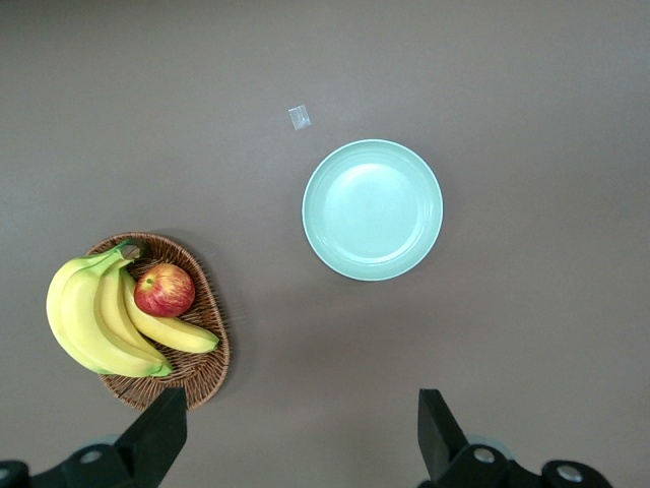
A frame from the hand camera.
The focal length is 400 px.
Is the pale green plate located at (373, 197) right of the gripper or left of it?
Right

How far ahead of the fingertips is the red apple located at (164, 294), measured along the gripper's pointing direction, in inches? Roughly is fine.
14 in

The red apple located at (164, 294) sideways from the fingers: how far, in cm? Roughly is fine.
21 cm to the left

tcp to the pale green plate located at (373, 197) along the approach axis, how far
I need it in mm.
416 mm

